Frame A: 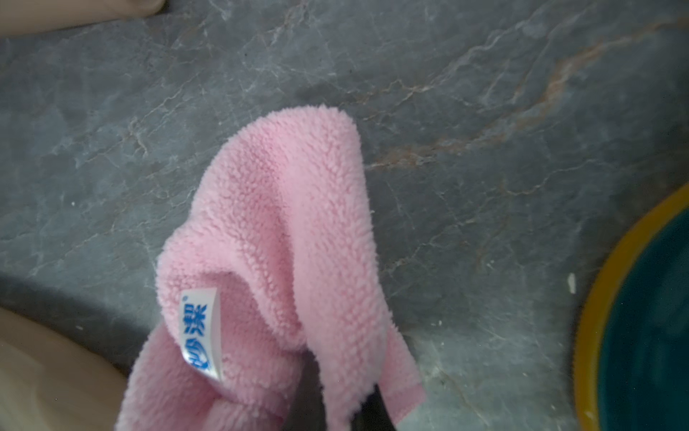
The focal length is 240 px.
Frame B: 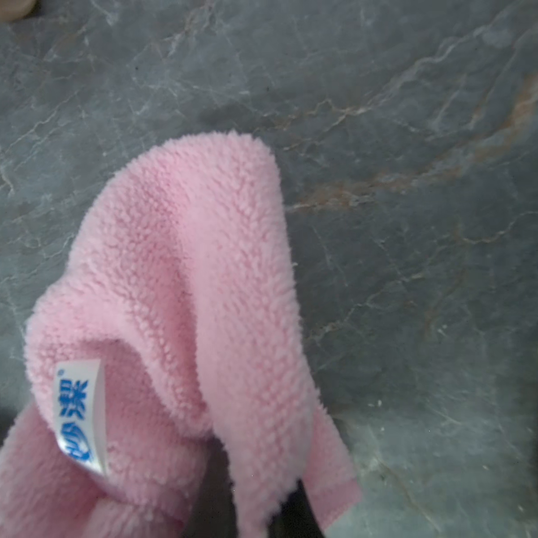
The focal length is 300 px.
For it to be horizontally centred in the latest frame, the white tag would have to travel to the right.
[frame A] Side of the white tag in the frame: left.
